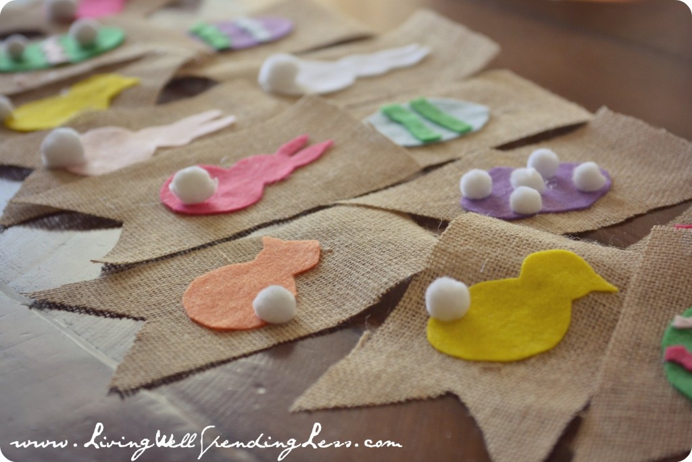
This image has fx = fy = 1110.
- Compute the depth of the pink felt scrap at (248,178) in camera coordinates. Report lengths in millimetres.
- ~647 millimetres
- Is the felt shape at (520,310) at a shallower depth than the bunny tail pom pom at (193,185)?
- Yep
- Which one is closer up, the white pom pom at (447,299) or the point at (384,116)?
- The white pom pom at (447,299)
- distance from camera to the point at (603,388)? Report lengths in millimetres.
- ~496 millimetres
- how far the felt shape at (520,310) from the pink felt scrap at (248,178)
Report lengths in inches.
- ~7.7 inches
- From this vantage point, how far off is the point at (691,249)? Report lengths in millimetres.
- ~542 millimetres
